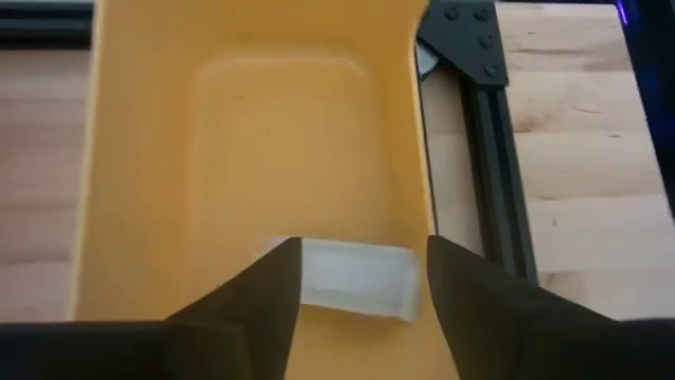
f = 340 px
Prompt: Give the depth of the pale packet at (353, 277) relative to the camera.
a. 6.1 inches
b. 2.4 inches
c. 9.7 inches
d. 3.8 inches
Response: a. 6.1 inches

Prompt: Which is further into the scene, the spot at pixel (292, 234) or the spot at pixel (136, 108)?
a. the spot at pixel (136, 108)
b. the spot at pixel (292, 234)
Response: b. the spot at pixel (292, 234)

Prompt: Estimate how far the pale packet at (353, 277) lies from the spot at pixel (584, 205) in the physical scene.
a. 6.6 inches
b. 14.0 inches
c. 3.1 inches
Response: a. 6.6 inches

